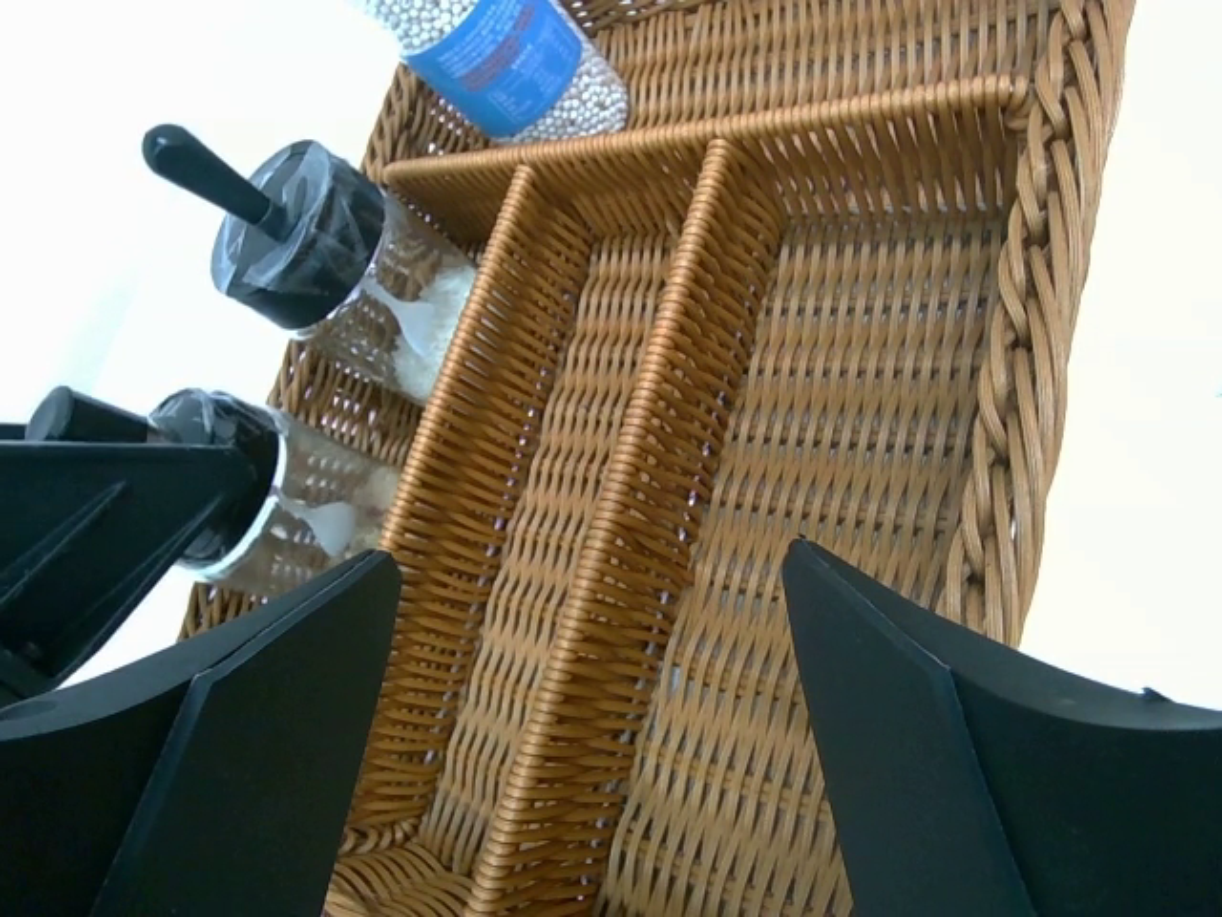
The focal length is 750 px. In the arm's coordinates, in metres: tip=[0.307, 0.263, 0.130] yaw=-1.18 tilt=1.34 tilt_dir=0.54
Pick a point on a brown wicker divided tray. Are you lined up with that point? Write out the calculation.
Brown wicker divided tray: pixel (770, 314)
Where the gripper would land if lowered vertically: (778, 643)
Error right in the image: about 0.011 m
Error up in the image: about 0.111 m
Image right, in the arm's axes = (cos(yaw), sin(yaw)) = (cos(-1.18), sin(-1.18)) = (0.381, -0.925)
Image up, in the arm's axes = (-sin(yaw), cos(yaw)) = (0.925, 0.381)
Move = error right * image right + error up * image up = 0.011 * (0.381, -0.925) + 0.111 * (0.925, 0.381) = (0.107, 0.032) m
Goal = tip + move = (0.307, 0.263) + (0.107, 0.032) = (0.414, 0.295) m
Distance to move = sqrt(0.107^2 + 0.032^2) = 0.112 m
Lined up (within 0.02 m)? 0.112 >= 0.02, so no
